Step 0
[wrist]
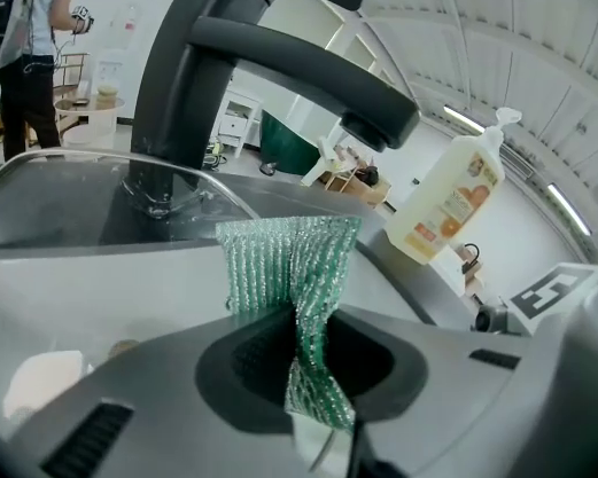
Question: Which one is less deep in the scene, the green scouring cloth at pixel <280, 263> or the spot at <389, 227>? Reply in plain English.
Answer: The nearer one is the green scouring cloth at pixel <280, 263>.

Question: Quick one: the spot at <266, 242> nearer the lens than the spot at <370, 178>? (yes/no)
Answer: yes

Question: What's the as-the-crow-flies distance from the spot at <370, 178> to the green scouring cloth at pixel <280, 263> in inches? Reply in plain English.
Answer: Somewhere around 111.0 inches.

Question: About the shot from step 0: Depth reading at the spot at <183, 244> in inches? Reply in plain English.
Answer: Looks like 4.1 inches.

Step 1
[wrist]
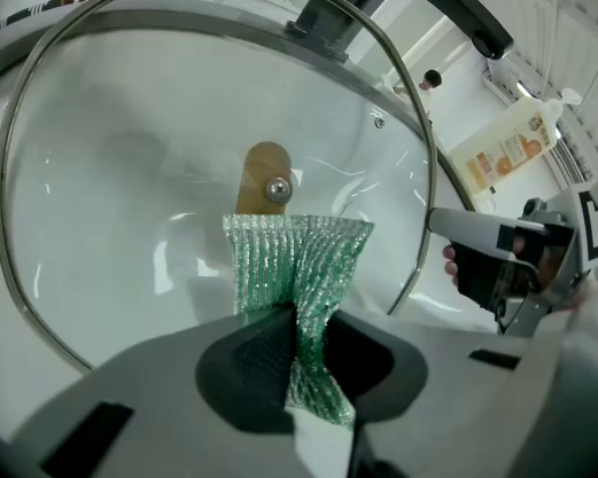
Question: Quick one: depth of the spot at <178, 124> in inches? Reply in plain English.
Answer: About 3.4 inches.

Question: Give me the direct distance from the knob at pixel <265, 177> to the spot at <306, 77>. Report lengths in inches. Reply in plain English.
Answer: Straight line: 3.5 inches.

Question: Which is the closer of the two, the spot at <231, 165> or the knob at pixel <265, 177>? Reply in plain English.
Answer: The closer one is the knob at pixel <265, 177>.

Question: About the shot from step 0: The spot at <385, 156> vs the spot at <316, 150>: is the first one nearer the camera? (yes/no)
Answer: no

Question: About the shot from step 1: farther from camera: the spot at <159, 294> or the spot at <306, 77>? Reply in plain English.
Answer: Probably the spot at <159, 294>.

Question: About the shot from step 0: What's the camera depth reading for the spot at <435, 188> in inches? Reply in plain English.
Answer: About 8.4 inches from the camera.

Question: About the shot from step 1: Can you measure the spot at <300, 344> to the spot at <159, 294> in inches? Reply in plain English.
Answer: Best guess: 4.9 inches.

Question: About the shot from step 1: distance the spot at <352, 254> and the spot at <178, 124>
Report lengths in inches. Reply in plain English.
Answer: Estimated: 5.5 inches.

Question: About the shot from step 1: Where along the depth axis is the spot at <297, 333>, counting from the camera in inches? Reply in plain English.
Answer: Estimated at 3.8 inches.

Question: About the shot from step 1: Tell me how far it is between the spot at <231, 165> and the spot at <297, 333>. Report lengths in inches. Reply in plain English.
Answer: That's roughly 5.1 inches.

